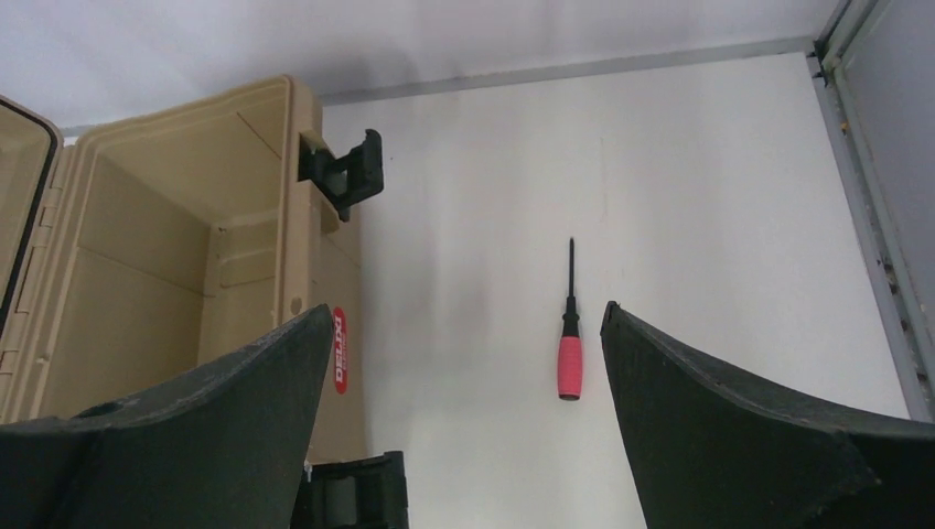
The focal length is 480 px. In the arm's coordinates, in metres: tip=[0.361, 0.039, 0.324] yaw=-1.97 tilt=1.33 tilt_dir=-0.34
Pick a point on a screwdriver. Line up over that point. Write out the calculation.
Screwdriver: pixel (569, 346)
Going straight down, the gripper lands at: (547, 424)
Gap right in the image ~ 0.026 m
Gap up in the image ~ 0.064 m
Image right, in the arm's axes = (cos(yaw), sin(yaw)) = (cos(-1.97), sin(-1.97)) = (-0.389, -0.921)
Image up, in the arm's axes = (-sin(yaw), cos(yaw)) = (0.921, -0.389)
Move = gap right * image right + gap up * image up = 0.026 * (-0.389, -0.921) + 0.064 * (0.921, -0.389) = (0.049, -0.049) m
Goal = tip + move = (0.361, 0.039) + (0.049, -0.049) = (0.410, -0.010) m
Length of the move = sqrt(0.049**2 + (-0.049)**2) = 0.069 m
Lined up before the move (within 0.02 m)? 0.069 >= 0.02, so no
